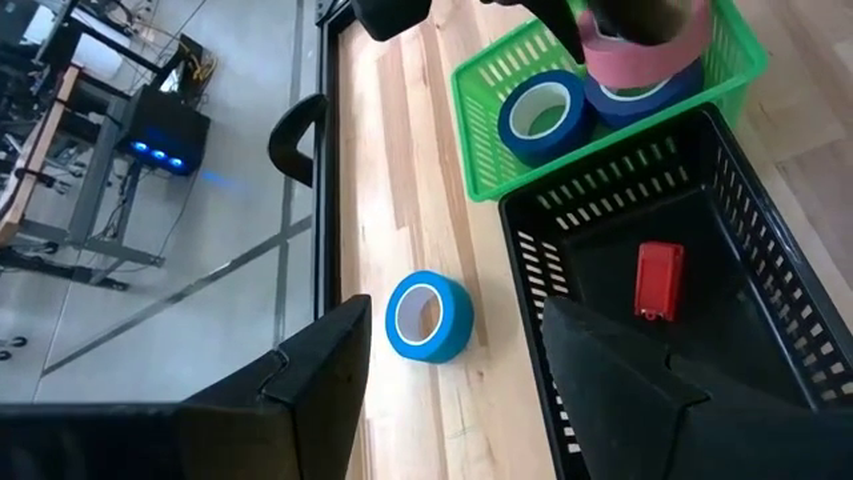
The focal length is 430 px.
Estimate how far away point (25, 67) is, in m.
2.90
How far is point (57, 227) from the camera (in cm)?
262.7
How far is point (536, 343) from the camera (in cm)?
20.5
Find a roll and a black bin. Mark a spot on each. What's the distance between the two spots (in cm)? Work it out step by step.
Roll: pixel (436, 346), depth ≈ 27.9 cm
Black bin: pixel (668, 187), depth ≈ 23.5 cm
Gap in the image plane ≈ 15.9 cm
Depth gap = 27.9 − 23.5 = 4.4 cm
Distance = √(gap in the image plane² + depth gap²) = √(15.9² + 4.4²) = 16.5 cm
